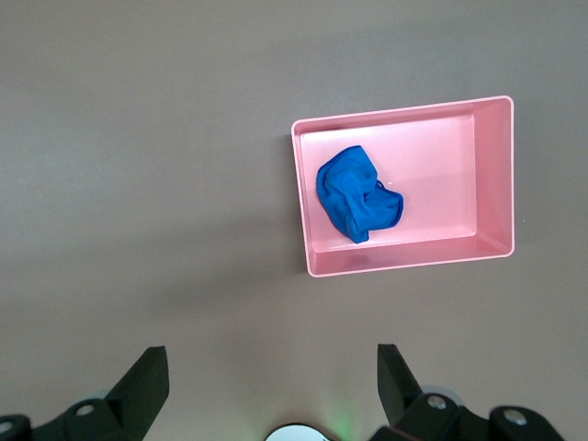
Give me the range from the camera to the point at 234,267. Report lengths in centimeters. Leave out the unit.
66.0
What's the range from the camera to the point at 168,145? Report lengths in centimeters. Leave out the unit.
62.1
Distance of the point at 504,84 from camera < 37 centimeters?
no
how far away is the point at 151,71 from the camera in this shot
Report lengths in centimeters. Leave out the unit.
59.8
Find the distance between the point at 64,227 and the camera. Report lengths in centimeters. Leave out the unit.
65.2
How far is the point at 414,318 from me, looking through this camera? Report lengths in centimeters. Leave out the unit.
67.1
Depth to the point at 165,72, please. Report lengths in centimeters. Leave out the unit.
59.8
